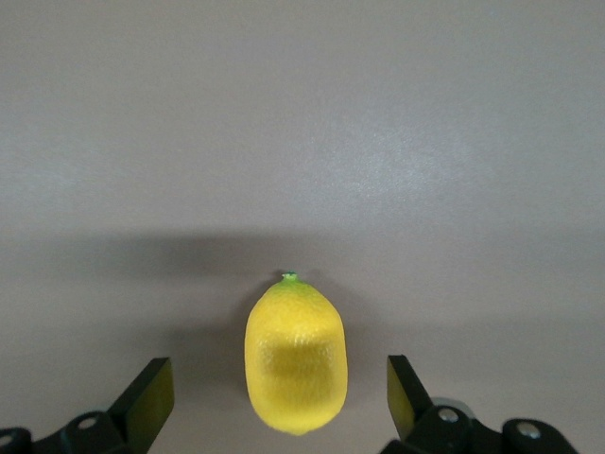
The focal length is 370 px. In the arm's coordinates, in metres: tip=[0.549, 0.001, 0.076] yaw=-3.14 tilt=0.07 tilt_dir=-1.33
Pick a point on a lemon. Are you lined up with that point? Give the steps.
Lemon: at (296, 354)
Going straight down, the gripper lands at: (284, 342)
Gap right in the image ≈ 0.007 m
Gap up in the image ≈ -0.005 m
Image right, in the arm's axes = (cos(yaw), sin(yaw)) = (cos(-3.14), sin(-3.14)) = (-1.000, -0.002)
Image up, in the arm's axes = (-sin(yaw), cos(yaw)) = (0.002, -1.000)
Move = gap right × image right + gap up × image up = 0.007 × (-1.000, -0.002) + (-0.005) × (0.002, -1.000) = (-0.007, 0.005) m
New position = tip + move = (0.549, 0.001) + (-0.007, 0.005) = (0.542, 0.006) m
Distance to move = √((-0.007)² + 0.005²) = 0.009 m
Lined up (within 0.02 m)? 0.009 < 0.02, so yes
